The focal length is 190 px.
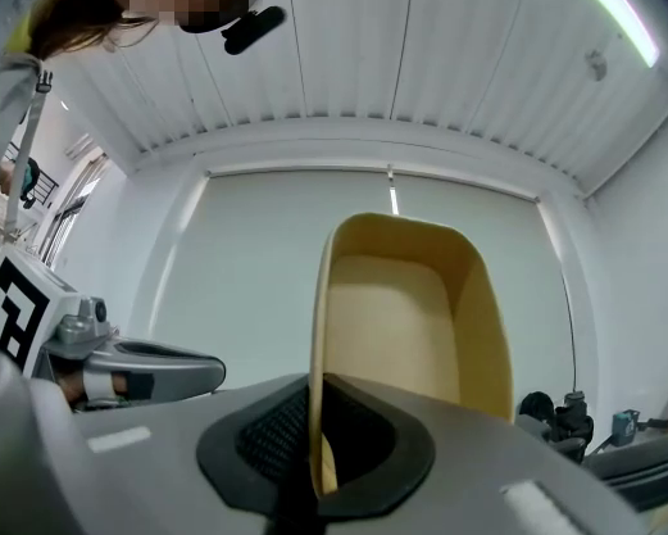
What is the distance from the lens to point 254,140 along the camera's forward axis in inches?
55.12

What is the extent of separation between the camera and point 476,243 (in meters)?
1.252

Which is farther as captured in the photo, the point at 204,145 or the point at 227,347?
the point at 204,145

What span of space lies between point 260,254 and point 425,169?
144.9 centimetres

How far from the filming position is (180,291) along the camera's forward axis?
3.695 feet

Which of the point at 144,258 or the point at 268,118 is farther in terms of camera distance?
the point at 268,118

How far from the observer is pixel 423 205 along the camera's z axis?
137.0 centimetres

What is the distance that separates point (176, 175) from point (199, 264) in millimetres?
947

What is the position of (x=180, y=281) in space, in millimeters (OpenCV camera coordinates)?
(-1109, 88, 1156)

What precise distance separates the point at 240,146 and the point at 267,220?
785mm

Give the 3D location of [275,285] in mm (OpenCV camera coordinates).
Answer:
(-359, 108, 1138)

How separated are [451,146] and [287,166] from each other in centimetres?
137.0

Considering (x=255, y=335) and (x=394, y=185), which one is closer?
(x=255, y=335)

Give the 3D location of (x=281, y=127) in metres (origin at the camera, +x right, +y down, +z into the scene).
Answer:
(-0.415, -1.160, 1.380)

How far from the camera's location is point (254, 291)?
1123mm

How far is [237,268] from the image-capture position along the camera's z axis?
3.885ft

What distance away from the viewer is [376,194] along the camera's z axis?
140.8 centimetres

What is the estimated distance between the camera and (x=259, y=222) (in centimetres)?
132.4

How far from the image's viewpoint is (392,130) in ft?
4.418

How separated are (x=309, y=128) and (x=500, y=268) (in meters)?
1.787

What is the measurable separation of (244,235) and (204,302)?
53.5 centimetres
